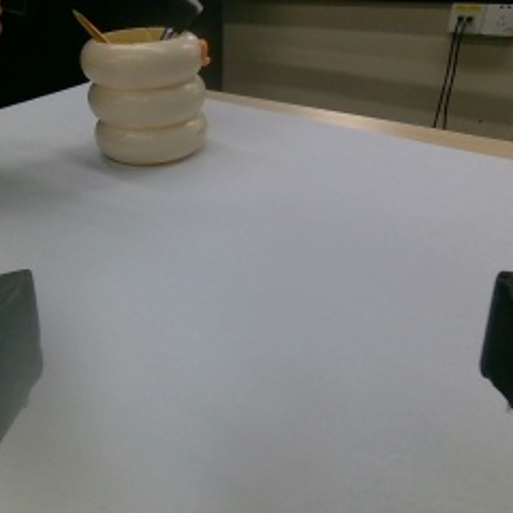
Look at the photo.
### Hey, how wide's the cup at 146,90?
about 10 cm

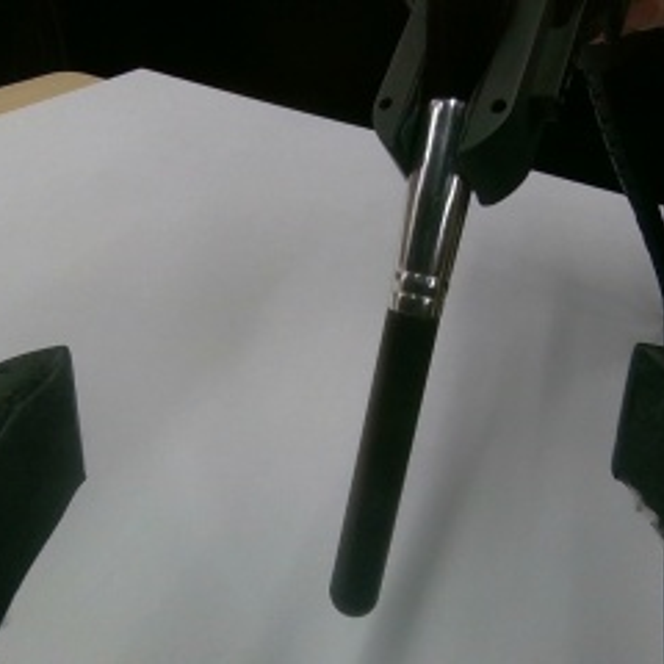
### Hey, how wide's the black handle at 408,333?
about 1 cm

